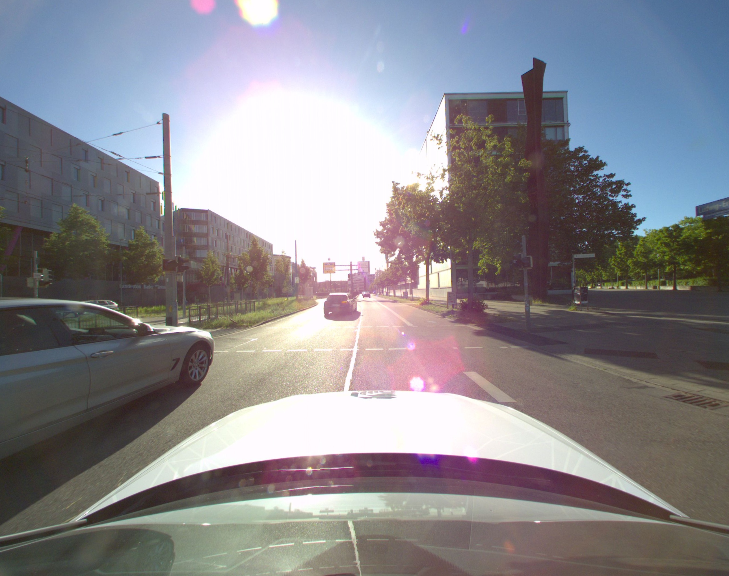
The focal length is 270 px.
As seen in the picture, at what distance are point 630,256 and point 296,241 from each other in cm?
5641

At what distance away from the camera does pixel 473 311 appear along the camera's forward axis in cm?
1471

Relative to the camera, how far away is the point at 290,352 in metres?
7.24

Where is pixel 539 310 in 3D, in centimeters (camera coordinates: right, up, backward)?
(1021, -132, -1585)

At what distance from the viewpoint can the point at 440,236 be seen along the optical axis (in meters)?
22.7

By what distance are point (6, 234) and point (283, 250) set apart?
25625 millimetres

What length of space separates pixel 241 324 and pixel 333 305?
567cm

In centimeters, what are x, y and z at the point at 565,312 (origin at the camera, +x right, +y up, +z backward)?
(1071, -128, -1440)

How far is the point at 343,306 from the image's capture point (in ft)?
54.6

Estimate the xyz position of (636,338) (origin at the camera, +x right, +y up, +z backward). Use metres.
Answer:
(7.87, -1.43, -7.79)

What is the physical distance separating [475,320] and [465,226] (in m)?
4.85

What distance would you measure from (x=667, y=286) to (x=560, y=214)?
102 ft

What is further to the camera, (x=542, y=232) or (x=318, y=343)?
(x=542, y=232)

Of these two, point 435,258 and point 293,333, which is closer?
point 293,333

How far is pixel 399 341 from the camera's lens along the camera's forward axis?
866cm

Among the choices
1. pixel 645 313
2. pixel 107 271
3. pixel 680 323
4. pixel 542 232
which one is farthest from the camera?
pixel 107 271

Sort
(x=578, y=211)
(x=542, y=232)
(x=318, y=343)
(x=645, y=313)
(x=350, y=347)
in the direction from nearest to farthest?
(x=350, y=347) < (x=318, y=343) < (x=645, y=313) < (x=542, y=232) < (x=578, y=211)

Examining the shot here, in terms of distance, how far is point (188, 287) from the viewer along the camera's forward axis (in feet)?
232

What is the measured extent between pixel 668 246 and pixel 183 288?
91.4 meters

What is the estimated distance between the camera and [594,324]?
10382 mm

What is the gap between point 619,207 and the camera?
23.9 meters

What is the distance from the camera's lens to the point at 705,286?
29.4 metres

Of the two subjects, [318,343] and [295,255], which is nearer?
[318,343]
